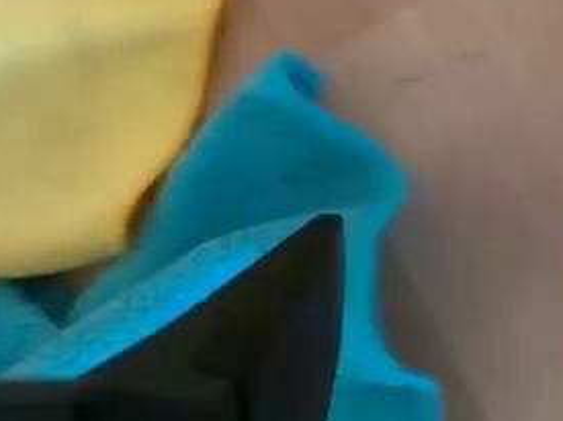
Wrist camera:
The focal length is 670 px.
range to the spot at pixel (232, 178) (centimetres) ... 17.8
camera-to-spot at pixel (418, 256) distance (centimetres) ... 16.6
true distance the spot at pixel (220, 60) to the spot at pixel (418, 256) (centimetres) ... 7.6
the spot at pixel (363, 370) z-depth (centimetres) ... 16.2
